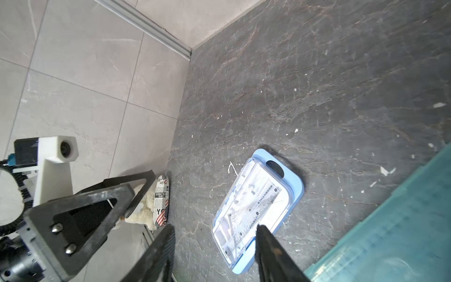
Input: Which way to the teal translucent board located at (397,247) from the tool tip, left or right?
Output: right
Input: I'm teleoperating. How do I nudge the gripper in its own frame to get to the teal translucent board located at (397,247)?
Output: right 183 mm; down 74 mm; forward 38 mm
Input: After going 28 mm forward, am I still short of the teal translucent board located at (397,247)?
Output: yep
